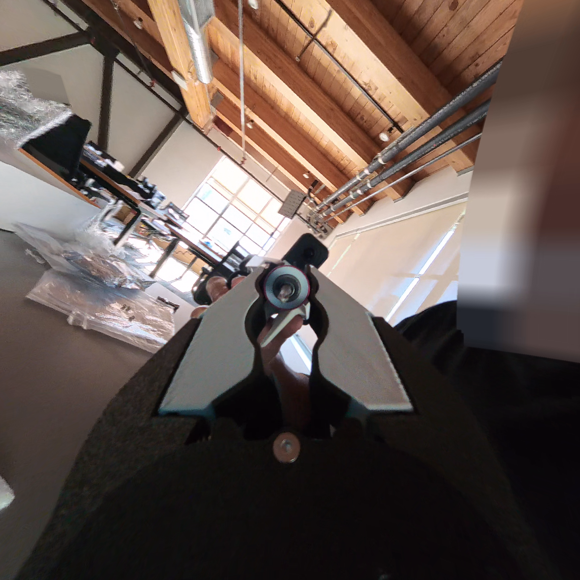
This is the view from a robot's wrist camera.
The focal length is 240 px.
farther object (the surface at (319, 59) | the surface at (146, 221)) - The surface at (146, 221).
the surface at (409, 185) compared to the surface at (315, 49), nearer - The surface at (315, 49).
viewer distance to the surface at (262, 33) - 3.23 m.
the surface at (423, 215) camera range - 3.01 m.
